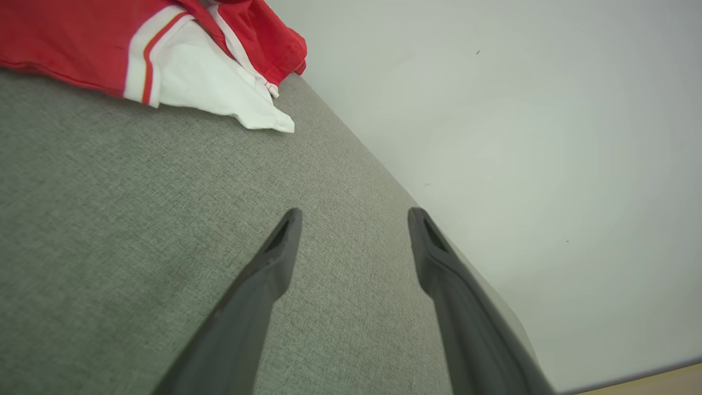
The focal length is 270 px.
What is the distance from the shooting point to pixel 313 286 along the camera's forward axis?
0.185 meters

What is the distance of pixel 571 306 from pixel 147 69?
112.5 centimetres

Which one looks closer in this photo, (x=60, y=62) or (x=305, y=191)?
(x=60, y=62)

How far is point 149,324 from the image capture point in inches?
4.52

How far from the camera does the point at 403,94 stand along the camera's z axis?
0.553 metres

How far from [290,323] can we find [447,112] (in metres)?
0.527

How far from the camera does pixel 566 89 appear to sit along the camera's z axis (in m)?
0.509

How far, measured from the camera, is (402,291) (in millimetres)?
258

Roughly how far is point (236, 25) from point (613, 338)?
134.9cm

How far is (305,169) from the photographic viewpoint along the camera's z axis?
0.810 ft

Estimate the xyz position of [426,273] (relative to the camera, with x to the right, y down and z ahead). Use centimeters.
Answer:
(2.4, 2.6, 8.4)

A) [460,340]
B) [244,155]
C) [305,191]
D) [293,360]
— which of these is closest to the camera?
[460,340]

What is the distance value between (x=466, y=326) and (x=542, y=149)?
2.160 feet

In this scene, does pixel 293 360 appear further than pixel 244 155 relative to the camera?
No

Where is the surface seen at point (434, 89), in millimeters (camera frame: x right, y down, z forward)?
(175, -205, 540)

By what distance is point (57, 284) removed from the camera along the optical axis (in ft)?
0.326

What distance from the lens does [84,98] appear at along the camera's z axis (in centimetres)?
13.9

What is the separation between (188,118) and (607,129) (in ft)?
2.460

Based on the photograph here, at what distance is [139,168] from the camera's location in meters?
0.143

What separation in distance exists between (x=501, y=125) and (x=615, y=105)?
0.223 meters

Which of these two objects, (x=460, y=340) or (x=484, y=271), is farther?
(x=484, y=271)

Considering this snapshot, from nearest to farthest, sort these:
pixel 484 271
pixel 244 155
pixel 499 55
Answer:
pixel 244 155, pixel 499 55, pixel 484 271

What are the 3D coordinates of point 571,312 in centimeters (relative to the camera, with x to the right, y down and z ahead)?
(70.5, 38.7, 81.6)
